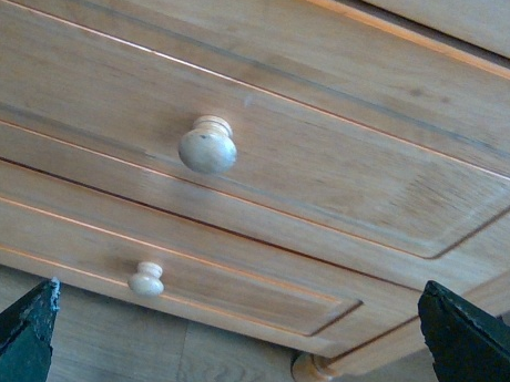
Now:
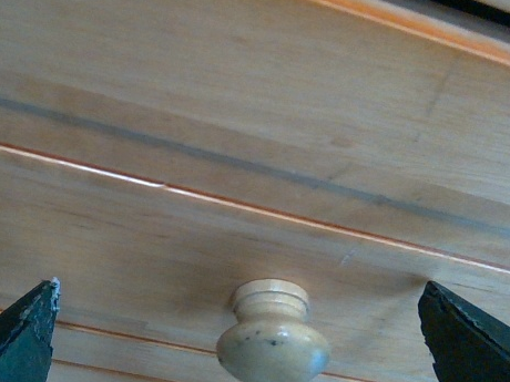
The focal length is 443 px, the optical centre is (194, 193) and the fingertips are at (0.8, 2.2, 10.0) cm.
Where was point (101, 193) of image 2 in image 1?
[125, 54]
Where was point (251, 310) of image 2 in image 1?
[197, 126]
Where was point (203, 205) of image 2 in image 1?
[173, 63]
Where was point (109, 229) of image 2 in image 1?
[127, 78]
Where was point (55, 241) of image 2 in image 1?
[100, 86]
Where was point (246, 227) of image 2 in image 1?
[195, 78]
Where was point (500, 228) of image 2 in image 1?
[316, 84]
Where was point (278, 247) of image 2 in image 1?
[212, 92]
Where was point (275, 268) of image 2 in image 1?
[212, 107]
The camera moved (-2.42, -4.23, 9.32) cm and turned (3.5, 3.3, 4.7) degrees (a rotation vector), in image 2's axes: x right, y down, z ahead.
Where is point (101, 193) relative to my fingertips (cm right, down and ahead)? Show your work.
In image 1: (125, 54)
Lens distortion: small
Without the rotation = (125, 54) rotated by (-3.5, -3.3, -4.7) degrees = (90, 89)
Parallax in y = 89 - 193 = -104 px
Pixels from centre = 89 - 193 = -104 px
Depth = (focal length × move down - pixels from centre × move ahead) / parallax = (443 × (-4.23) - (-104) × 9.32) / (-104) = (-1873.89 - (-969.28)) / (-104) = -904.61 / (-104) = 8.7 cm
Right of the camera = (x - centre x) × depth / focal length = (101 - 194) × 8.7 / 443 = -1.8 cm
Down from the camera = (y - centre y) × depth / focal length = (193 - 193) × 8.7 / 443 = 0.0 cm
Offset = (right, down, depth) - fingertips = (-1.8, 0.0, 8.7) - (0.8, 2.2, 10.0) = (-2.6, -2.2, -1.3) cm
Would closing now pinch that exact spot? no
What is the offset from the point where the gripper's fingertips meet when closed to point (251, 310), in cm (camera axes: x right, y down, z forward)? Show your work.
In image 1: (197, 126)
Lens distortion: small
Without the rotation = (197, 126) rotated by (-3.5, -3.3, -4.7) degrees = (167, 154)
Parallax in y = 154 - 310 = -156 px
Pixels from centre = 154 - 193 = -39 px
Depth = (focal length × move down - pixels from centre × move ahead) / parallax = (443 × (-4.23) - (-39) × 9.32) / (-156) = (-1873.89 - (-363.48)) / (-156) = -1510.41 / (-156) = 9.7 cm
Right of the camera = (x - centre x) × depth / focal length = (251 - 194) × 9.7 / 443 = 1.2 cm
Down from the camera = (y - centre y) × depth / focal length = (310 - 193) × 9.7 / 443 = 2.6 cm
Offset = (right, down, depth) - fingertips = (1.2, 2.6, 9.7) - (0.8, 2.2, 10.0) = (0.4, 0.4, -0.3) cm
Would closing now pinch that exact spot? yes
